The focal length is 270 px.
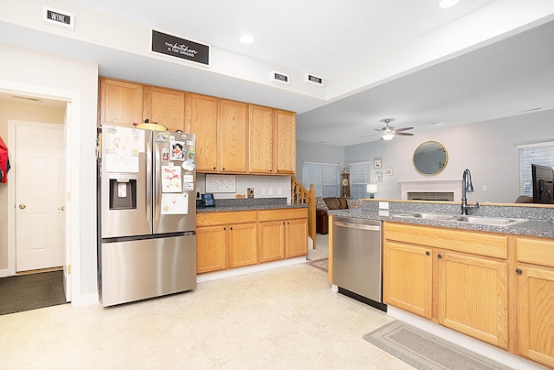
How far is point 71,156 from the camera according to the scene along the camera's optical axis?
8.85 feet

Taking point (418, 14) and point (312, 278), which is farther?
point (312, 278)

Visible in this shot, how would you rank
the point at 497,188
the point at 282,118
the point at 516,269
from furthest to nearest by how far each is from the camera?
1. the point at 497,188
2. the point at 282,118
3. the point at 516,269

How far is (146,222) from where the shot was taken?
2.80 m

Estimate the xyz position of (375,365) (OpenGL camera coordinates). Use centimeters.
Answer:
(66, -121, -181)

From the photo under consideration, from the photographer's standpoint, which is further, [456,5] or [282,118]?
[282,118]

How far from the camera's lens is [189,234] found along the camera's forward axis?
122 inches

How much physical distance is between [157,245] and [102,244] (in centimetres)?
51

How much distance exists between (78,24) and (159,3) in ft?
2.46

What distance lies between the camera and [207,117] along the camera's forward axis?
371cm

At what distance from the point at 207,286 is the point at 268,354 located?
1.60 metres

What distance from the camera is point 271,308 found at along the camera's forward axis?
2.69 m

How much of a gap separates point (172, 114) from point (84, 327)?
2.44m

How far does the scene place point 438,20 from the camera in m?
2.57

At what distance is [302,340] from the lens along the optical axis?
2121 mm

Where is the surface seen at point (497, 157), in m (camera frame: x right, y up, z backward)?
(4.94, 0.63, -6.12)

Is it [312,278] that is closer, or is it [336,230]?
[336,230]

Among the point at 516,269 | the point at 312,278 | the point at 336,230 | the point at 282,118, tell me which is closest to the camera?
the point at 516,269

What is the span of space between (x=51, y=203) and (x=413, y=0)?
5021 millimetres

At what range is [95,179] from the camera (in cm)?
278

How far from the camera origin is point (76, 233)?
2698 millimetres

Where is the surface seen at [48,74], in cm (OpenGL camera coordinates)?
(-219, 106, -259)

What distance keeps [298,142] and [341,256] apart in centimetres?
589
